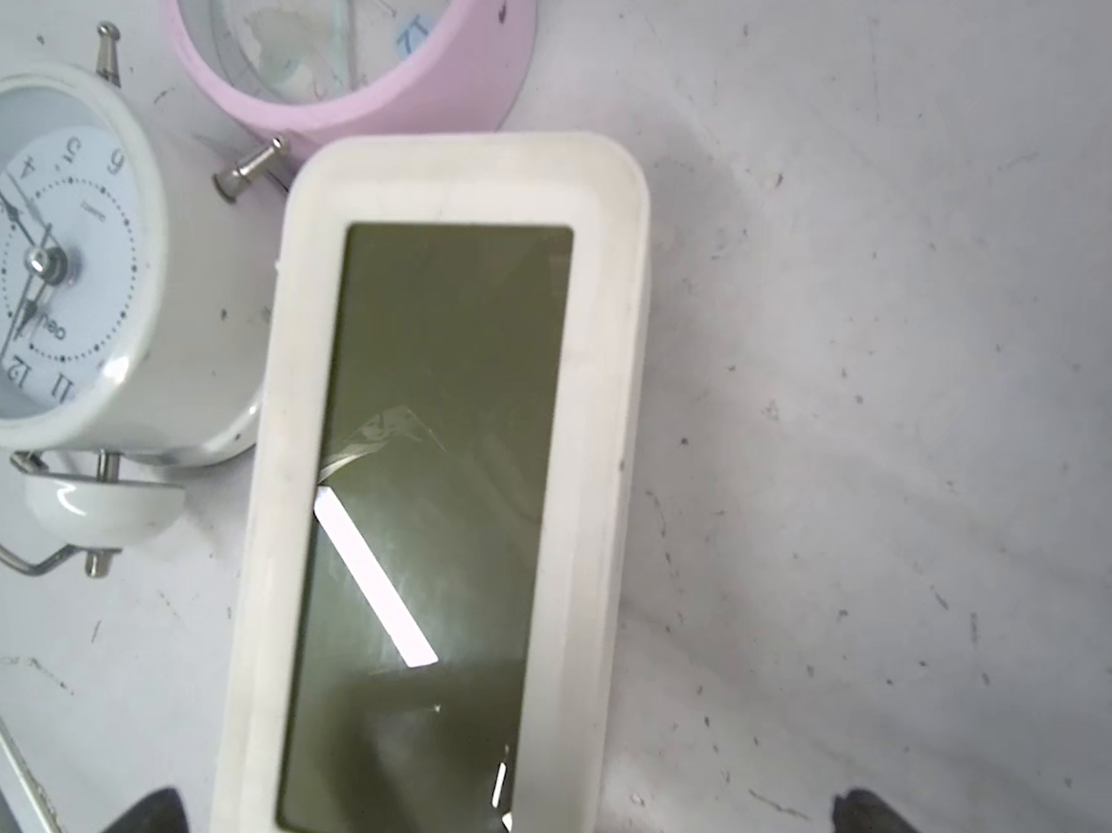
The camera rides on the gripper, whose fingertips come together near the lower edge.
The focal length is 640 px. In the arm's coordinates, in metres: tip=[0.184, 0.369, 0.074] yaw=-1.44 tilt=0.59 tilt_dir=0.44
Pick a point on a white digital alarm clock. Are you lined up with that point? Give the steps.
White digital alarm clock: pixel (462, 304)
Going straight down, the gripper lands at: (531, 795)
Error right in the picture ≈ -0.013 m
Error up in the picture ≈ 0.078 m
Picture right, in the arm's axes = (cos(yaw), sin(yaw)) = (cos(-1.44), sin(-1.44)) = (0.130, -0.991)
Picture up, in the arm's axes = (-sin(yaw), cos(yaw)) = (0.991, 0.130)
Move = error right × picture right + error up × picture up = -0.013 × (0.130, -0.991) + 0.078 × (0.991, 0.130) = (0.076, 0.023) m
Goal = tip + move = (0.184, 0.369) + (0.076, 0.023) = (0.260, 0.392) m
Distance to move = √(0.076² + 0.023²) = 0.079 m
Lined up (within 0.02 m)? 0.079 ≥ 0.02, so no
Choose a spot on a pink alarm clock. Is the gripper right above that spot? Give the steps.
Pink alarm clock: pixel (347, 1)
Going straight down, the gripper lands at: (531, 795)
Error right in the picture ≈ -0.049 m
Error up in the picture ≈ 0.156 m
Picture right, in the arm's axes = (cos(yaw), sin(yaw)) = (cos(-1.44), sin(-1.44)) = (0.130, -0.991)
Picture up, in the arm's axes = (-sin(yaw), cos(yaw)) = (0.991, 0.130)
Move = error right × picture right + error up × picture up = -0.049 × (0.130, -0.991) + 0.156 × (0.991, 0.130) = (0.148, 0.069) m
Goal = tip + move = (0.184, 0.369) + (0.148, 0.069) = (0.332, 0.438) m
Distance to move = √(0.148² + 0.069²) = 0.163 m
Lined up (within 0.02 m)? 0.163 ≥ 0.02, so no
